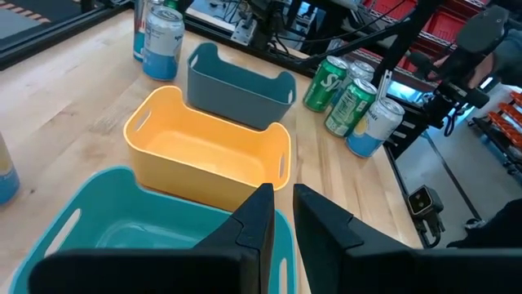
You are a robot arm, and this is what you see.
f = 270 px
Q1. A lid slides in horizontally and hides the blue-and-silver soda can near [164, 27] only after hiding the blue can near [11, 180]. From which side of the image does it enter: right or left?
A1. left

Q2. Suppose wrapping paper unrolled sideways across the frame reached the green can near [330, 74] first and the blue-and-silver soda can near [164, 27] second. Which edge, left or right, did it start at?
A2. right

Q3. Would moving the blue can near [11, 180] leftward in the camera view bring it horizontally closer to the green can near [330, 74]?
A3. no

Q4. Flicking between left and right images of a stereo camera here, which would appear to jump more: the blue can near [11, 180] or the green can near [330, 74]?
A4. the blue can

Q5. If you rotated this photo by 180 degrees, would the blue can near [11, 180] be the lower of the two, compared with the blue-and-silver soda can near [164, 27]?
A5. no

